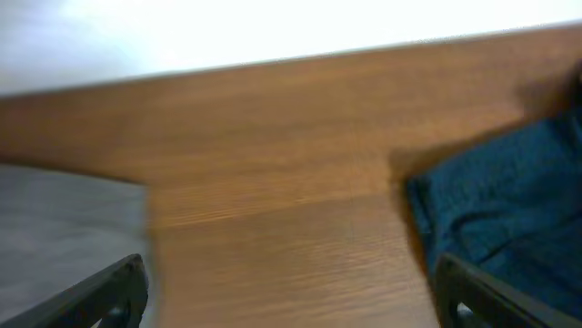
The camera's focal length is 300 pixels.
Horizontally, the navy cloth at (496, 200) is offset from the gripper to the right.
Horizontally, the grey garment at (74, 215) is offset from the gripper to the left.
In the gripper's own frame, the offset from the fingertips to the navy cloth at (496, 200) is 0.199 m right, 0.085 m down and 0.171 m forward.
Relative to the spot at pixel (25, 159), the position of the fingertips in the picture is lower.
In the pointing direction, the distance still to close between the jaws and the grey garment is 0.135 m.
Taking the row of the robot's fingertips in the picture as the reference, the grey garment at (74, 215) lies above it.
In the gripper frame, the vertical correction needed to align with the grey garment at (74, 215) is 0.078 m down.
